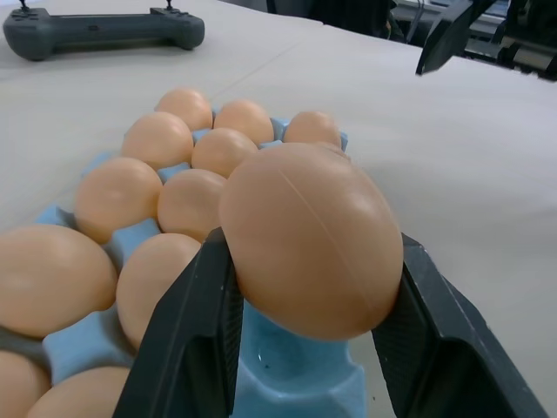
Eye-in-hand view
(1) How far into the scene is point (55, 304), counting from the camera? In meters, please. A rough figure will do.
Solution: 0.12
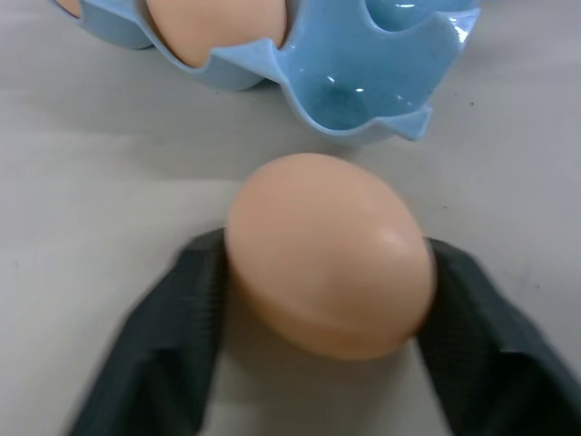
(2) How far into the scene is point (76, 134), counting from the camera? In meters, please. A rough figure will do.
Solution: 0.13
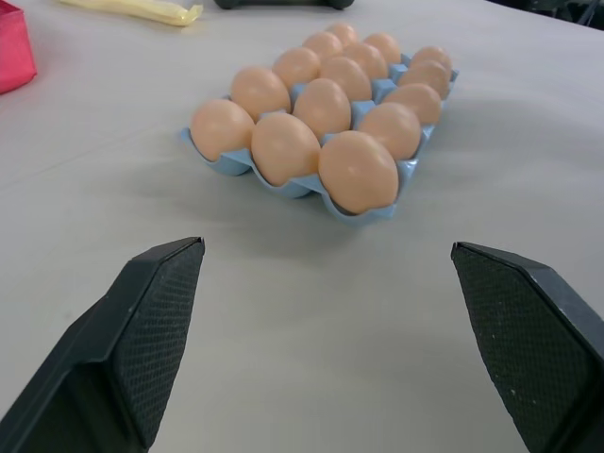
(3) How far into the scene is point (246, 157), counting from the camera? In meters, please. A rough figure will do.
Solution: 0.21
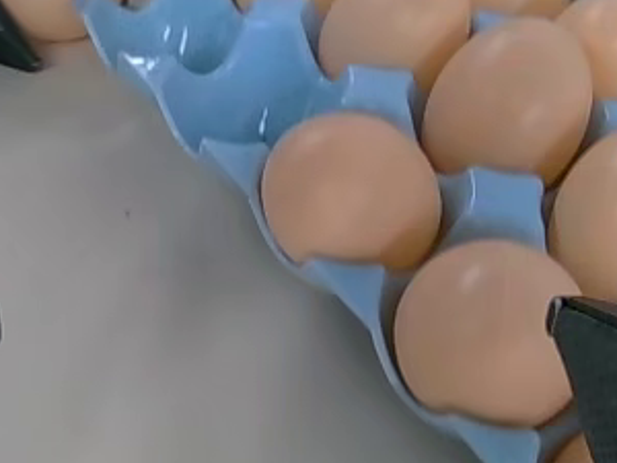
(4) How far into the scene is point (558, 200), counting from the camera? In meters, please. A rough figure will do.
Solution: 0.19
